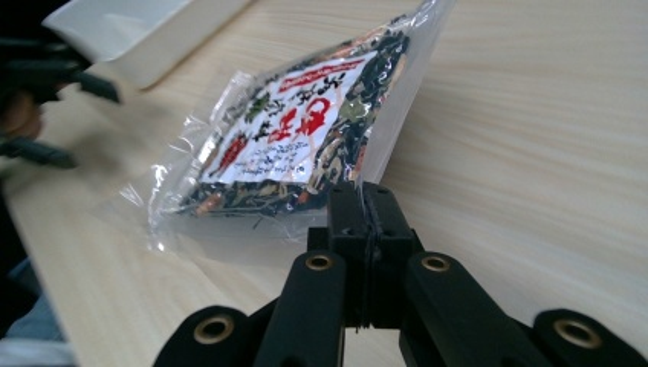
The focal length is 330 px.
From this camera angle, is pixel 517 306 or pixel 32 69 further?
pixel 32 69

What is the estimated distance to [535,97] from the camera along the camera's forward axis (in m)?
0.204

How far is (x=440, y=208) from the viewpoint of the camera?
0.609 ft

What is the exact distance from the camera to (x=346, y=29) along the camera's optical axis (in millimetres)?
323

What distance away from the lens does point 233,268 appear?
0.694ft

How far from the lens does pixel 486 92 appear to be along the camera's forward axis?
0.219 metres

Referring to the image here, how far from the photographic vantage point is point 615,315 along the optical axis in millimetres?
133

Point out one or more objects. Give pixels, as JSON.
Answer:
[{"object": "white rectangular plastic tray", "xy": [144, 29]}]

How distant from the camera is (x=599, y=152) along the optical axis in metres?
0.171

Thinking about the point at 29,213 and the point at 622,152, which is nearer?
the point at 622,152

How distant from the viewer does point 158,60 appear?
40.1 cm

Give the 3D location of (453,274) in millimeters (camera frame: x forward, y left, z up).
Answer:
(66, -26, -18)

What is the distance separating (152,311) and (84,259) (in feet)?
0.339

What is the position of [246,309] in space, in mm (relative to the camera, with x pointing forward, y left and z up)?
(192, 44, -72)

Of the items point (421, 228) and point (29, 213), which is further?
point (29, 213)

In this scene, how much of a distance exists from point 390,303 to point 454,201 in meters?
0.123

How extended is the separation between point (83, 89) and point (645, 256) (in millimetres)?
423

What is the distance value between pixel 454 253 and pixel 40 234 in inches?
14.57
